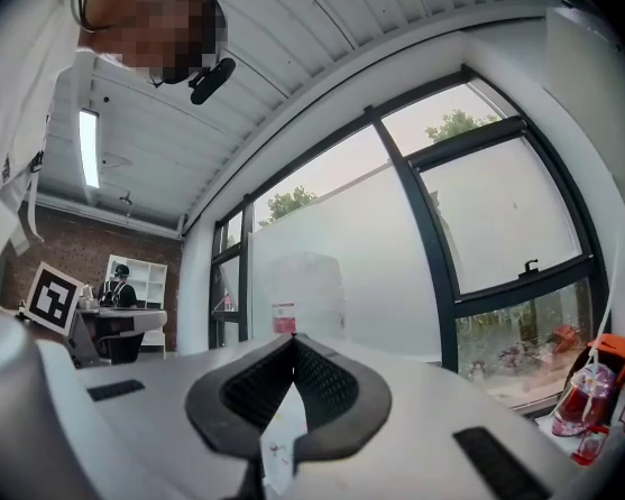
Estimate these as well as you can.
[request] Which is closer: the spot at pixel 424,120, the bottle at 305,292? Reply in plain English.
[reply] The bottle at 305,292 is in front.
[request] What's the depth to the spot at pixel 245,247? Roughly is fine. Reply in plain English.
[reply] The depth is 1.8 m.
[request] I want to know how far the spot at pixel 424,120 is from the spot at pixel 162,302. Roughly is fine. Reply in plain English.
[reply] I get 3.9 m.
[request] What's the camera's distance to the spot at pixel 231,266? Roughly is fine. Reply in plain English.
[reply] 2.1 m.
